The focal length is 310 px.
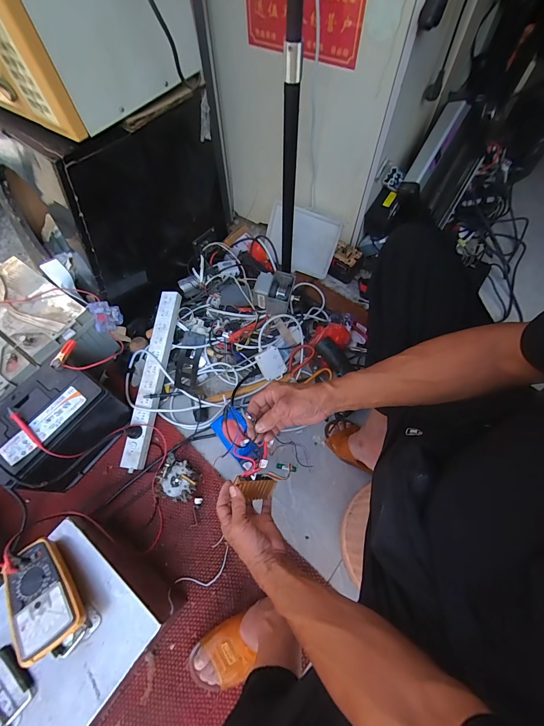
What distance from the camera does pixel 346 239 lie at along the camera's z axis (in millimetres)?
1040

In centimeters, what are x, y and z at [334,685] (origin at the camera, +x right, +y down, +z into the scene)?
(6.2, 32.3, 31.4)

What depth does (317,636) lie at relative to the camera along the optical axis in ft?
1.147

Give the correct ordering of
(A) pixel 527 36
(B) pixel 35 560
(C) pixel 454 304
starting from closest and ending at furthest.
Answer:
(B) pixel 35 560 < (C) pixel 454 304 < (A) pixel 527 36

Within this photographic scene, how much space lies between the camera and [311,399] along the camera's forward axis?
1.632ft

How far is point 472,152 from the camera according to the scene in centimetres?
97.4

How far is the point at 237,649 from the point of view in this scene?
1.947 ft

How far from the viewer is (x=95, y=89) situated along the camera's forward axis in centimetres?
65.8

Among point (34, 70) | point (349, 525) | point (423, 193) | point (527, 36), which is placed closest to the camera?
point (34, 70)

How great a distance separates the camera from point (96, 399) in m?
0.685

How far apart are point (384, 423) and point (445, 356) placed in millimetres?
243

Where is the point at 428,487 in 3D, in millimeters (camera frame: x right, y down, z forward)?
(191, 152, 380)

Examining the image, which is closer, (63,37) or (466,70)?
(63,37)

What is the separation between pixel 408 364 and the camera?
1.473ft

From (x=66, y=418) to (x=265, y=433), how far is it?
1.446 feet

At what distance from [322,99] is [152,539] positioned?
1162 mm

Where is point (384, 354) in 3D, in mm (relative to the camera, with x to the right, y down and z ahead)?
(378, -30, 1055)

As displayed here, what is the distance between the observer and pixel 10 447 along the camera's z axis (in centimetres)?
63.1

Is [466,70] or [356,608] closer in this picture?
[356,608]

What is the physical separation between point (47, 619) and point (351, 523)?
560 millimetres

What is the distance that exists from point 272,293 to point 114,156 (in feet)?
2.355

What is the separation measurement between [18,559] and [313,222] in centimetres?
101.7

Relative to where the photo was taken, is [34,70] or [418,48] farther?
[418,48]
